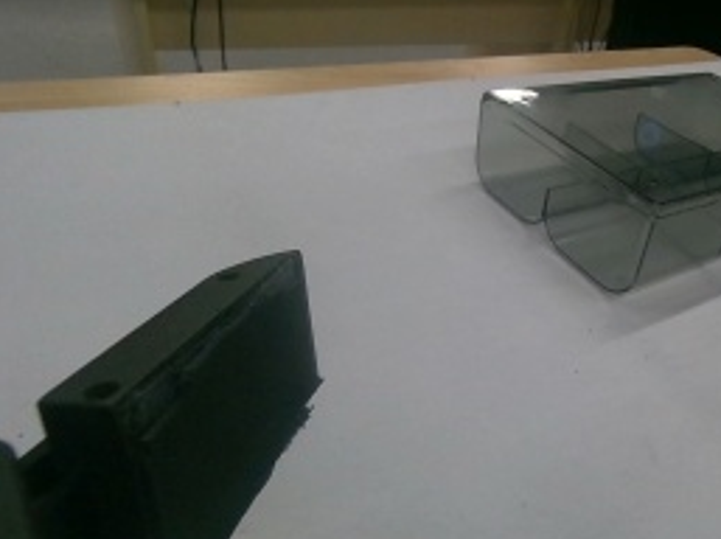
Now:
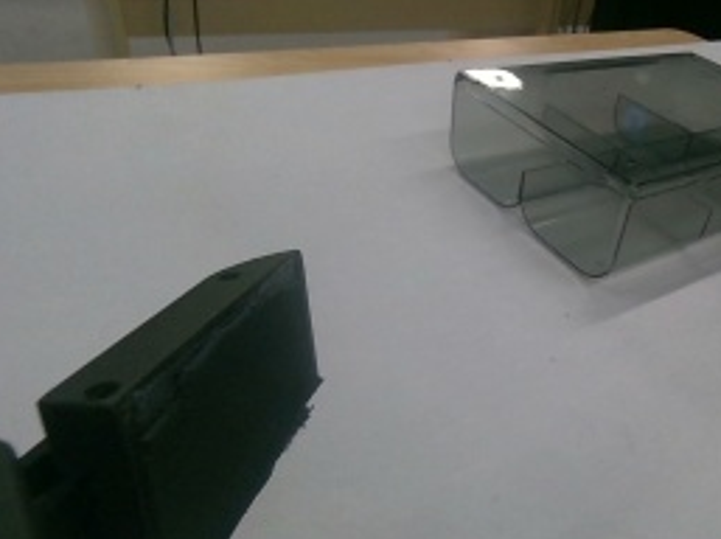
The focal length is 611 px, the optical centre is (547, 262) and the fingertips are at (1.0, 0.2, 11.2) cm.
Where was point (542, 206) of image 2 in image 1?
[566, 222]
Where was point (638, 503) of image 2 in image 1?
[658, 512]
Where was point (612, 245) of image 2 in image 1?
[635, 262]
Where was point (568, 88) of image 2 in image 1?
[590, 107]
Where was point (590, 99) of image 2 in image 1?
[611, 118]
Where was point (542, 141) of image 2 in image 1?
[565, 159]
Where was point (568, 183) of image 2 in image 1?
[590, 201]
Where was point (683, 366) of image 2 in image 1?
[702, 380]
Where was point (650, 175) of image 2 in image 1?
[671, 194]
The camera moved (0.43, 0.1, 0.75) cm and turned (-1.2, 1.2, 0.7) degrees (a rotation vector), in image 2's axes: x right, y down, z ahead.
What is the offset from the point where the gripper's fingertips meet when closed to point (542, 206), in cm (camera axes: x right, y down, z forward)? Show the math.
In image 1: (566, 222)
Lens distortion: small, but the shift is too small to rely on once the turn is undone
Estimated depth ≈ 26.5 cm
Right of the camera = (x − centre x) × depth ÷ focal length = (542 − 547) × 26.5 ÷ 611 = -0.2 cm
Down from the camera = (y − centre y) × depth ÷ focal length = (206 − 262) × 26.5 ÷ 611 = -2.4 cm
Offset = (right, down, depth) − fingertips = (-0.2, -2.4, 26.5) − (1.0, 0.2, 11.2) = (-1.2, -2.6, 15.3) cm
Would the fingertips close on that exact spot? no
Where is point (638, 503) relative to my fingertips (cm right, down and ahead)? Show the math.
In image 1: (658, 512)
Lens distortion: small, but the shift is too small to rely on once the turn is undone
Estimated depth ≈ 17.3 cm
Right of the camera = (x − centre x) × depth ÷ focal length = (638 − 547) × 17.3 ÷ 611 = 2.6 cm
Down from the camera = (y − centre y) × depth ÷ focal length = (503 − 262) × 17.3 ÷ 611 = 6.8 cm
Offset = (right, down, depth) − fingertips = (2.6, 6.8, 17.3) − (1.0, 0.2, 11.2) = (1.6, 6.6, 6.1) cm
Would the fingertips close on that exact spot? no
